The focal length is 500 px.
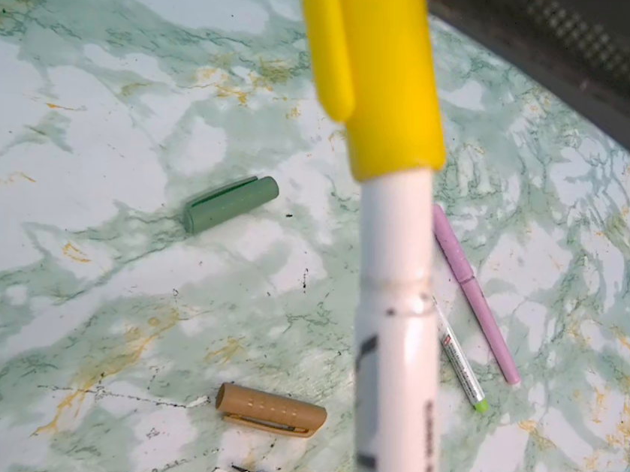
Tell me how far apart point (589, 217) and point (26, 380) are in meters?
0.48

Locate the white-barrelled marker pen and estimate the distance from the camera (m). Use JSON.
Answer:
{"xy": [396, 404], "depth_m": 0.053}

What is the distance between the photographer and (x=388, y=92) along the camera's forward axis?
0.06m

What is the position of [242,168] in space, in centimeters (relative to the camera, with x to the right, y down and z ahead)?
(-4.0, -3.7, 31.2)

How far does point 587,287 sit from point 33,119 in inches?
17.26

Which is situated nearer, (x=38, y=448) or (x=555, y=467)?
(x=38, y=448)

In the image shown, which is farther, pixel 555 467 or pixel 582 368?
pixel 582 368

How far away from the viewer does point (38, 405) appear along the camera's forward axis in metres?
0.23

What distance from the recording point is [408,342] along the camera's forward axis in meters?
0.05

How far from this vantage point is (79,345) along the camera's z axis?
24.0 centimetres

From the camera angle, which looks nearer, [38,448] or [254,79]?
[38,448]

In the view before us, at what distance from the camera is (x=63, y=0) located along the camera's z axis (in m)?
0.30

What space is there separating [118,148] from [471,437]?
0.876 feet

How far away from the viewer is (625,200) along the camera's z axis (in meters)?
0.54

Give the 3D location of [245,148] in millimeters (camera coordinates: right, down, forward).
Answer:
(-38, -49, 319)

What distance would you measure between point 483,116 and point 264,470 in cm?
34.2

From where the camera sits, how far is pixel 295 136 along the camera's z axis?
34.0 centimetres

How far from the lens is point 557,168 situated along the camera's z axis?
1.603 feet

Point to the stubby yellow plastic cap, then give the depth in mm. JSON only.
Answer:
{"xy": [367, 14], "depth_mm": 54}
